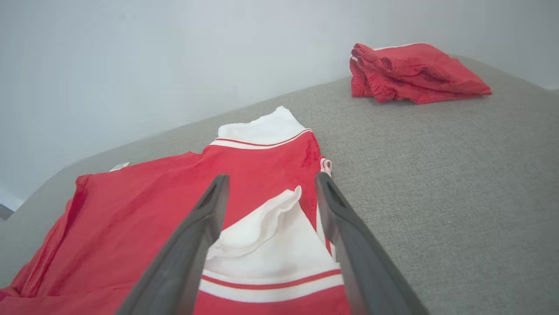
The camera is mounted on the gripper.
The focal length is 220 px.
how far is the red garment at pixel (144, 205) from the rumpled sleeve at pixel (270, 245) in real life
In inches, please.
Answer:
8.2 inches
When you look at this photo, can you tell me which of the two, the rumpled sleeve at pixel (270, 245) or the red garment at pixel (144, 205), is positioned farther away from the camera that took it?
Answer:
the red garment
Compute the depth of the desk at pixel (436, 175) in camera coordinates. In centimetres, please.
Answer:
20.7 centimetres
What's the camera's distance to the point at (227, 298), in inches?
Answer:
6.8 inches
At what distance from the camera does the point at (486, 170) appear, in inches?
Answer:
7.7 inches
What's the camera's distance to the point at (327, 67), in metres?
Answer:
0.569 metres
